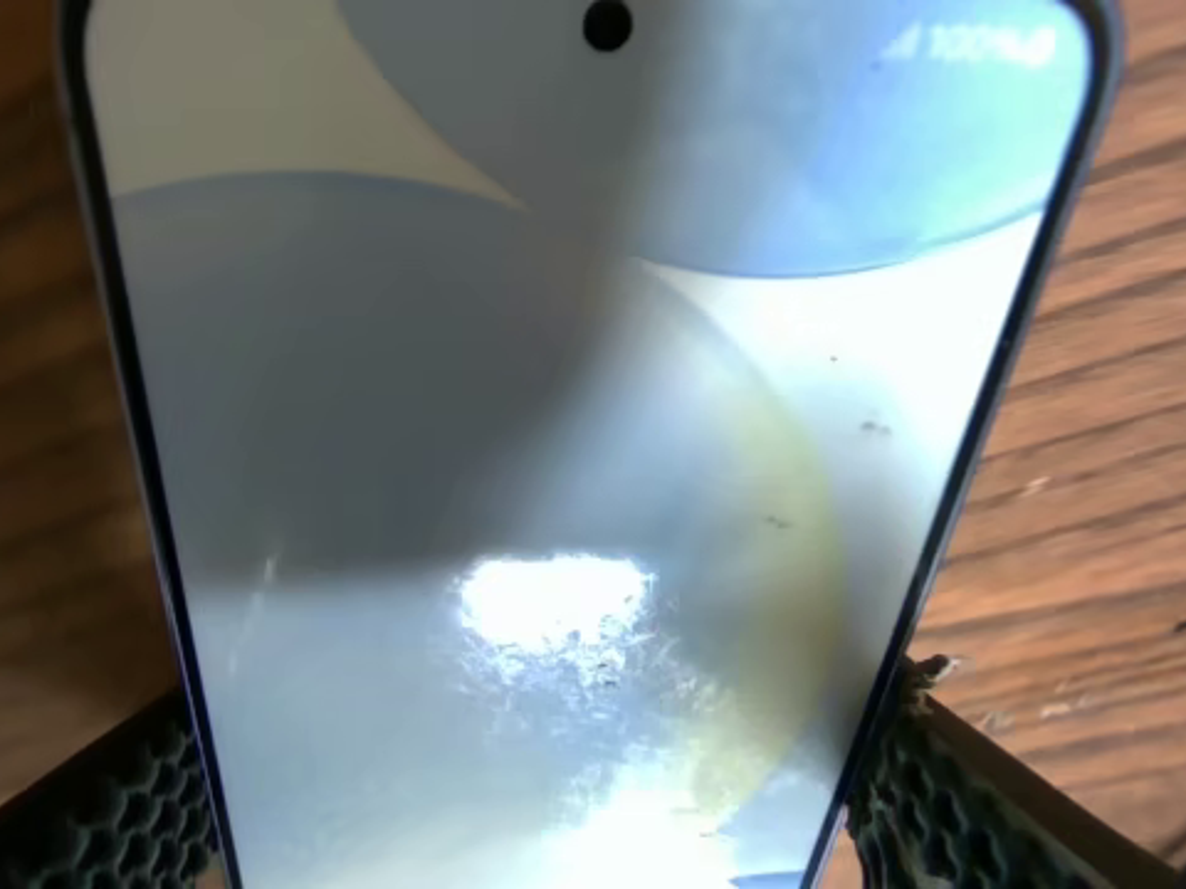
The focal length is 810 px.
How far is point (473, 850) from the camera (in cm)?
9.7
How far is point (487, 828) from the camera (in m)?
0.096
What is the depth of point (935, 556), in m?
0.080
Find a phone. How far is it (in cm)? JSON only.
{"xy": [576, 262], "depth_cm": 6.4}
